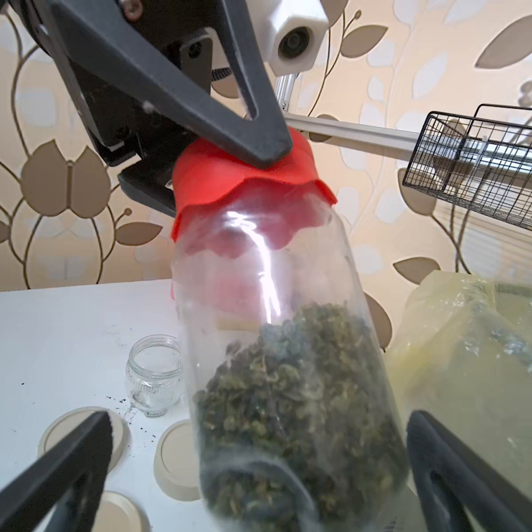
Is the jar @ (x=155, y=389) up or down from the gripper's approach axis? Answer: It's down in the gripper's frame.
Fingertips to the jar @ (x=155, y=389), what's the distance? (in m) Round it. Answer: Something like 0.33m.
